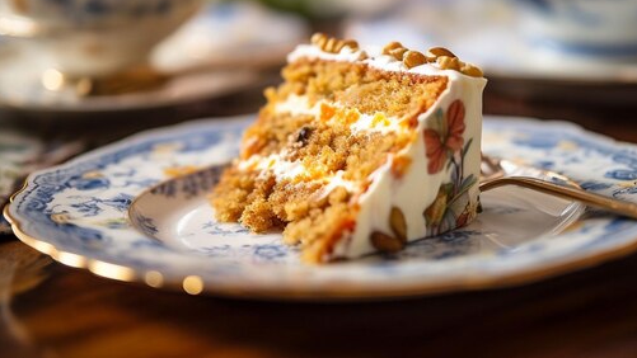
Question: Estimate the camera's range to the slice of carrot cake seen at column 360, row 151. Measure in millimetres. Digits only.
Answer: 500

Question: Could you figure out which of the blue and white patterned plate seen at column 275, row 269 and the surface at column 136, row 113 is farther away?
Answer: surface at column 136, row 113

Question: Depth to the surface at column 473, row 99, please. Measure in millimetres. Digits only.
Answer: 499

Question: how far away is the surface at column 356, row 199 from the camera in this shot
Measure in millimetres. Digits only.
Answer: 474

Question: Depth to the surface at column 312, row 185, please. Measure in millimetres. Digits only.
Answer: 505

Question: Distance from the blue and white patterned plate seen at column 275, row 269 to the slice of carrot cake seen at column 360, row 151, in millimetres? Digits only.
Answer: 62

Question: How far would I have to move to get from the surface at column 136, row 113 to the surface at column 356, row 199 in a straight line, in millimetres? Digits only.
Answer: 202

